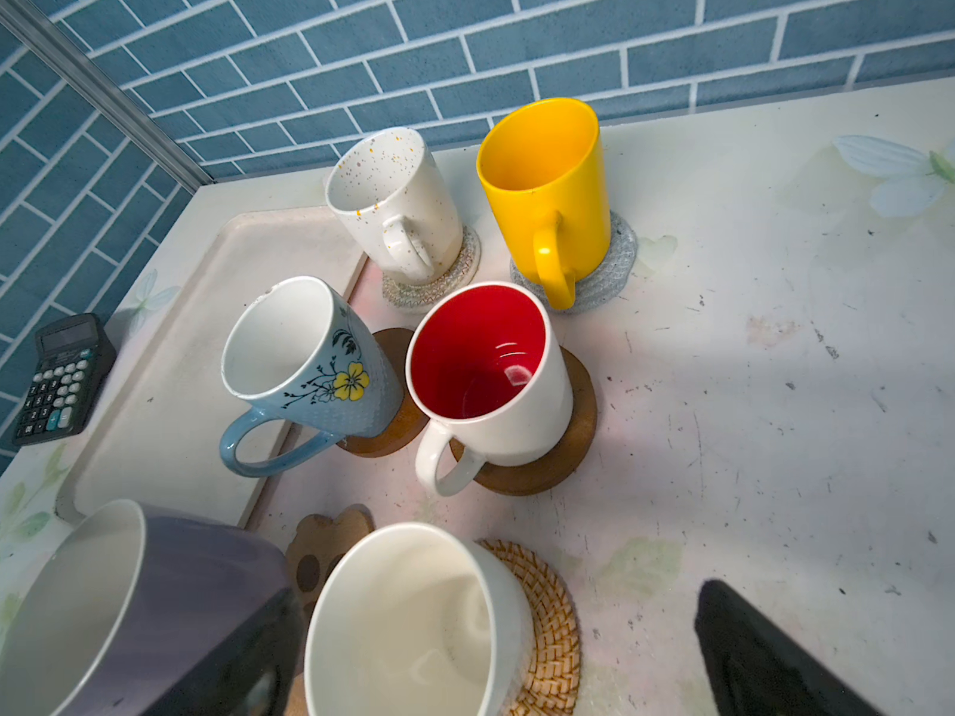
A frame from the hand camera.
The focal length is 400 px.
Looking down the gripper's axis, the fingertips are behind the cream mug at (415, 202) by 0.268 m.
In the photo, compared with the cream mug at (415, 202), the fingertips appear lower.
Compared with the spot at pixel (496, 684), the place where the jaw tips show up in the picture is higher.
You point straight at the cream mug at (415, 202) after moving 0.056 m left and 0.058 m up.
